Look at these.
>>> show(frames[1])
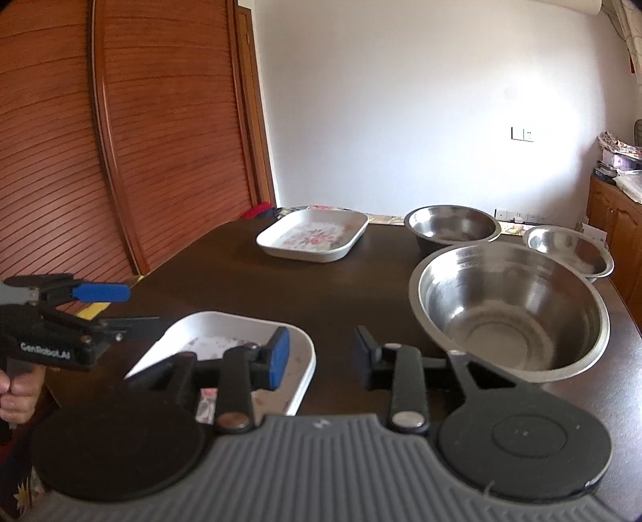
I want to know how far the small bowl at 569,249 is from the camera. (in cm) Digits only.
29

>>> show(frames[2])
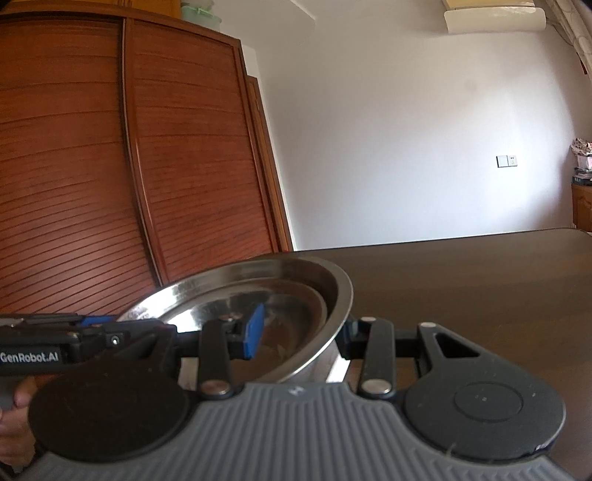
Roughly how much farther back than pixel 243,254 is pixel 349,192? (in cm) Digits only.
87

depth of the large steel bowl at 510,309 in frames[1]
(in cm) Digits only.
24

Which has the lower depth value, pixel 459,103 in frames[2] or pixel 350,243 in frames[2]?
pixel 459,103 in frames[2]

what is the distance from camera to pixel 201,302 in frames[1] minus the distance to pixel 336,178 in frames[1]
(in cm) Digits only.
-187

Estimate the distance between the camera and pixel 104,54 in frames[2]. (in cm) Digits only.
64

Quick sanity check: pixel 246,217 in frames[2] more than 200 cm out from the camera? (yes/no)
No

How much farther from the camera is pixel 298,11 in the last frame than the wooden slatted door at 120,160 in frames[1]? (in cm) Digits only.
92

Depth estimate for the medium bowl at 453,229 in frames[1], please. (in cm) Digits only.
39

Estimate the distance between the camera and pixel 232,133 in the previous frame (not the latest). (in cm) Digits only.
117

